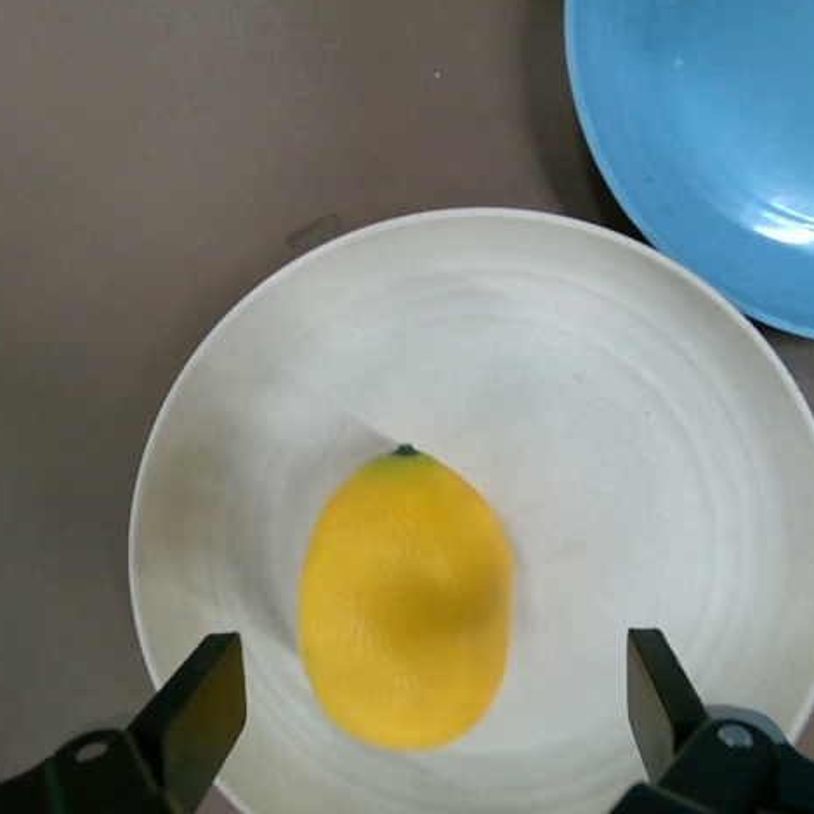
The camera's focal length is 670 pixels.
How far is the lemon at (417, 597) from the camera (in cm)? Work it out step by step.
Real size ~ 6.1 cm
Edge pixels: (300, 590), (509, 603)
Size in pixels = sqrt((509 - 300)**2 + (603 - 590)**2) = 209 px
Depth = focal length * real size / size in pixels = 670 * 6.1 / 209 = 19.6 cm
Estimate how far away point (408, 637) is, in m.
0.178
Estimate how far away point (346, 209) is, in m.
0.237
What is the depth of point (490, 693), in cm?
19.3
